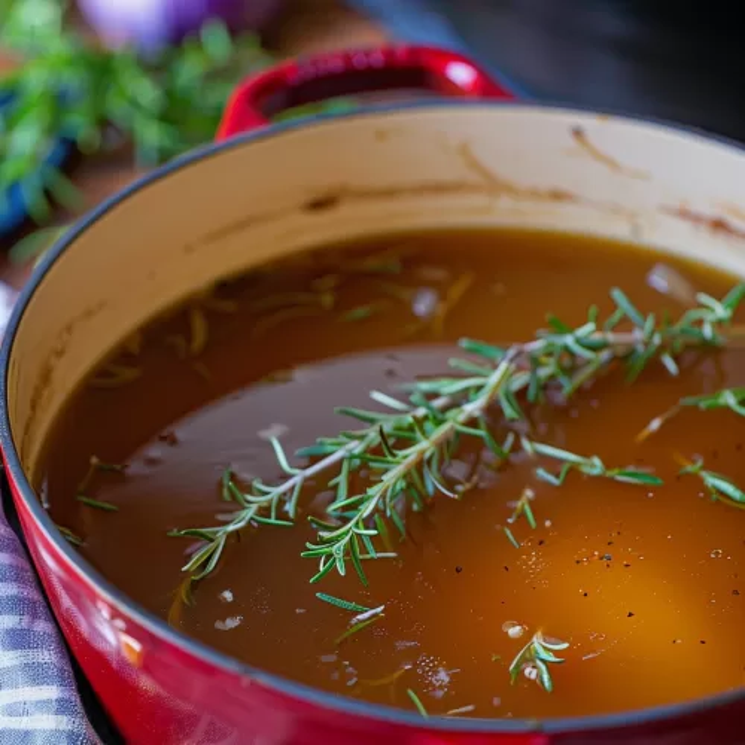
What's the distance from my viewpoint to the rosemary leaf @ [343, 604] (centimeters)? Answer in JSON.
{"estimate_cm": 42.4}
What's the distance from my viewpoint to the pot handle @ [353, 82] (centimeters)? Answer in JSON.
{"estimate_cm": 57.7}
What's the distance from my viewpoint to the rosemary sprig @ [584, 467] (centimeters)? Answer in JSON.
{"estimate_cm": 47.1}
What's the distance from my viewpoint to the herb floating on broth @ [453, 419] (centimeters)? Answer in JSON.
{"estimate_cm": 47.3}
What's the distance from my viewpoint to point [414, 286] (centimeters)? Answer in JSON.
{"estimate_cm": 55.1}
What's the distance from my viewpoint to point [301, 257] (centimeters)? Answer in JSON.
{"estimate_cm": 56.8}
